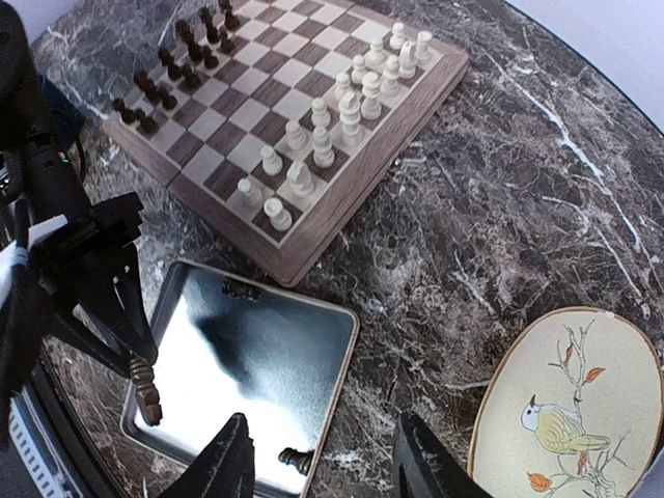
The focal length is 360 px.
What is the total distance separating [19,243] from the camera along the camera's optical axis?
112 mm

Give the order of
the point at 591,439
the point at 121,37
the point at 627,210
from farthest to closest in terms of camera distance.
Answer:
the point at 121,37
the point at 627,210
the point at 591,439

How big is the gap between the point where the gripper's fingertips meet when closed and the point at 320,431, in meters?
0.181

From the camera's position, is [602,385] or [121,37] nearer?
[602,385]

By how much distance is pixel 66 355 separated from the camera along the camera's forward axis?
289 mm

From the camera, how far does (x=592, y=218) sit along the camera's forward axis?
27.2 cm

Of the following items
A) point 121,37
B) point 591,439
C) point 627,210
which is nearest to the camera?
point 591,439

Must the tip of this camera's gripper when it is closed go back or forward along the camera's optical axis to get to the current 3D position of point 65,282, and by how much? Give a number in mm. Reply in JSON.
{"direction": "forward", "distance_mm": 58}

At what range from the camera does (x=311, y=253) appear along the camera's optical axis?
0.266 meters

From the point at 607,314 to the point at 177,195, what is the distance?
1.246 feet

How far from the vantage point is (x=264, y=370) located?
0.269 metres

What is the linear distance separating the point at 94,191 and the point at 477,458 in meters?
0.442

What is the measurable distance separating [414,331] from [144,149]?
0.298 meters

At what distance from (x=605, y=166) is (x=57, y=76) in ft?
2.477

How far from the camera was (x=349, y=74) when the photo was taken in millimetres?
308

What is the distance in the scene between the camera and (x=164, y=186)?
0.970ft

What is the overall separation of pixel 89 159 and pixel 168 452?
330 millimetres

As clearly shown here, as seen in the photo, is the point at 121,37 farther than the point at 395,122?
Yes

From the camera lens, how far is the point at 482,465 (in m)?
0.212

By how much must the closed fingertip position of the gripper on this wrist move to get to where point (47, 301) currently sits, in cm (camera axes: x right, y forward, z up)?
(-12.1, 2.9, 2.9)

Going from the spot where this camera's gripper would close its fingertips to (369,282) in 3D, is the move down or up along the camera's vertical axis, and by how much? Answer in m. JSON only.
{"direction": "up", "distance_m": 0.026}

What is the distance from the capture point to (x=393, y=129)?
287 millimetres

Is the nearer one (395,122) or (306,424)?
(306,424)

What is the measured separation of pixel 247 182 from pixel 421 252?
0.149m

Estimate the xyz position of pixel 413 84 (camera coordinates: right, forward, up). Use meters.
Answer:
(0.084, 0.298, 0.153)

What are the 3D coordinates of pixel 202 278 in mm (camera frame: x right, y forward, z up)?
(-103, 293, -25)

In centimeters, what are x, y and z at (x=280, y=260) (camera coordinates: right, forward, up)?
(-3.1, 26.6, -0.8)
